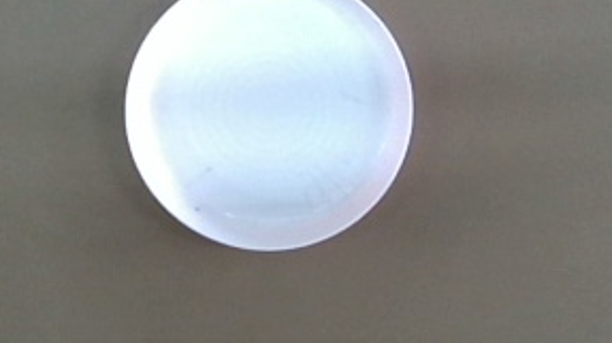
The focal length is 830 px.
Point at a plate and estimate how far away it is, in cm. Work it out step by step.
Pixel: (267, 109)
Endpoints: (126, 110), (412, 110)
Apparent size = 412 - 126 = 286 px
Actual size: about 18.5 cm
Depth = focal length * actual size / apparent size = 830 * 18.5 / 286 = 53.7 cm
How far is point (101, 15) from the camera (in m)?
0.53
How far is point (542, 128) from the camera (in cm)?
55.2
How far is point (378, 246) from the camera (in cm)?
56.4
